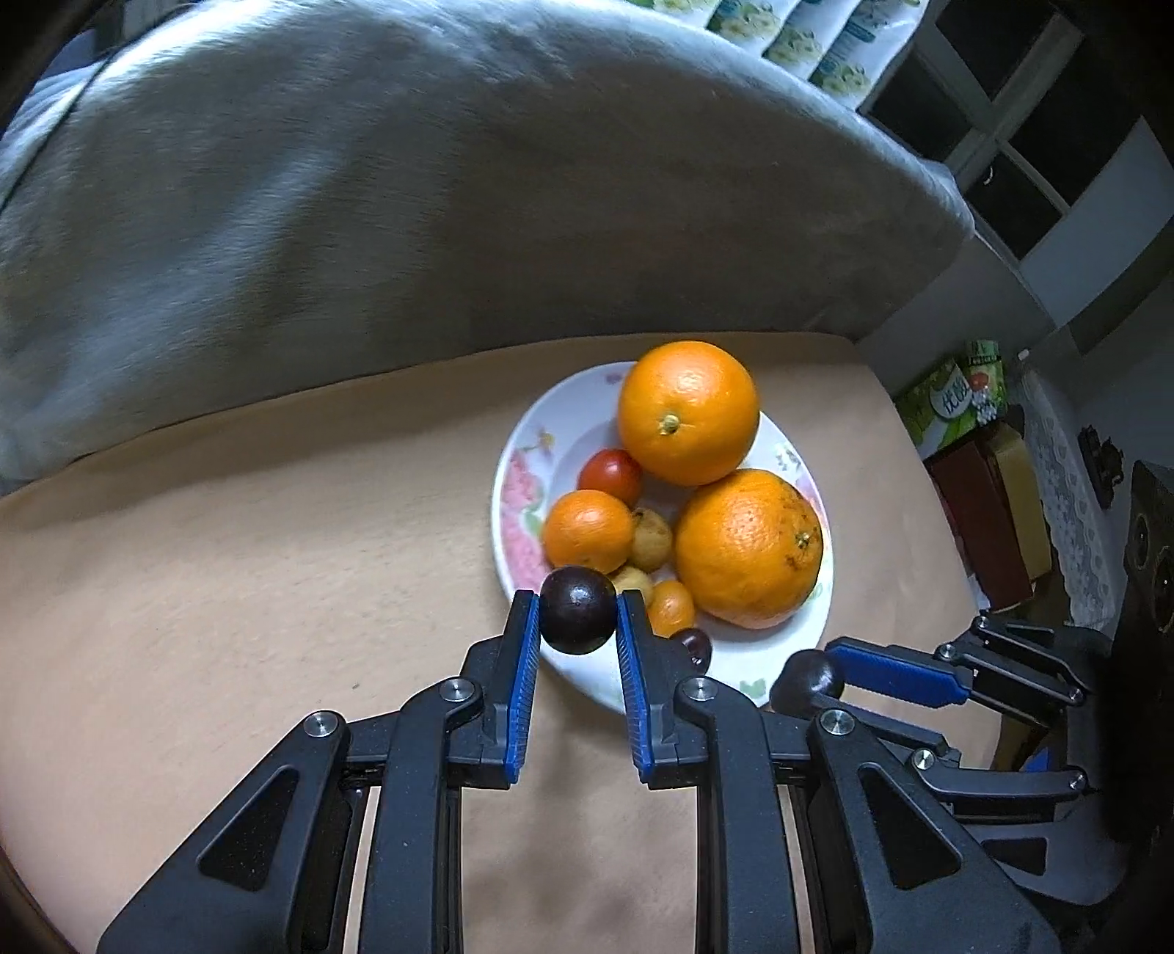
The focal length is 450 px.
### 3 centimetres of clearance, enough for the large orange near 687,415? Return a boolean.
False

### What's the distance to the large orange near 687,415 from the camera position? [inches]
I'd say 6.5 inches.

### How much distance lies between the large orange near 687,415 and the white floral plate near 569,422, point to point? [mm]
My estimate is 63 millimetres.

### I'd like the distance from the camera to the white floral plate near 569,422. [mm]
208 millimetres, roughly.

